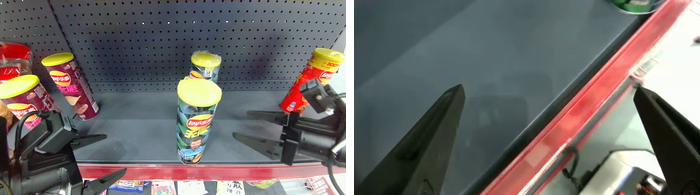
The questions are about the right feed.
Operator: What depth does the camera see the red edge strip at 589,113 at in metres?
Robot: 0.208
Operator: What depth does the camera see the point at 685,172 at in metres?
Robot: 0.082
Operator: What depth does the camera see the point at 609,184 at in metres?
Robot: 0.850
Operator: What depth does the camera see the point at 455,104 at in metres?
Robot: 0.113
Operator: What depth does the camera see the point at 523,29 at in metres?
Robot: 0.220
